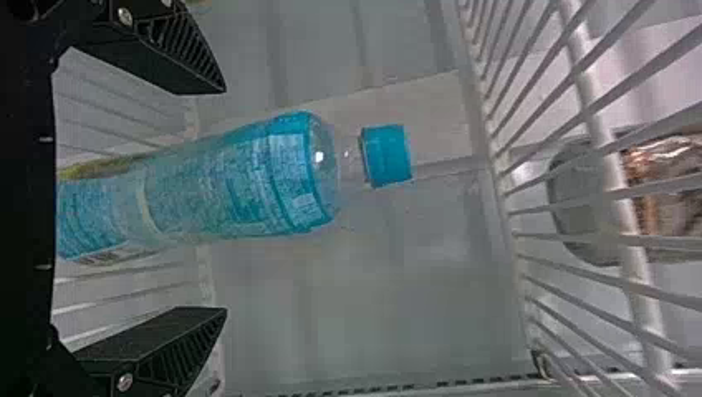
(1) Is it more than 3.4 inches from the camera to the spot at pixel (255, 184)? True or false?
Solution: True.
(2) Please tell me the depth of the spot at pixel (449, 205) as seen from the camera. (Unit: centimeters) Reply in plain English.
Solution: The spot at pixel (449, 205) sits 34 centimeters from the camera.
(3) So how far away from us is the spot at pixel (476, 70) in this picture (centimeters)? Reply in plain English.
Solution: The spot at pixel (476, 70) appears at a camera distance of 31 centimeters.
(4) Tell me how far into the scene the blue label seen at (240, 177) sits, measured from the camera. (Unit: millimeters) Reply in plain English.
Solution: In camera coordinates, the blue label seen at (240, 177) has a depth of 168 millimeters.
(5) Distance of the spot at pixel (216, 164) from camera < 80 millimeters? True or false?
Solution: False.
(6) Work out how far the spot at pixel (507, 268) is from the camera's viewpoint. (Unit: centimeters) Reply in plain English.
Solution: The camera is separated from the spot at pixel (507, 268) by 33 centimeters.
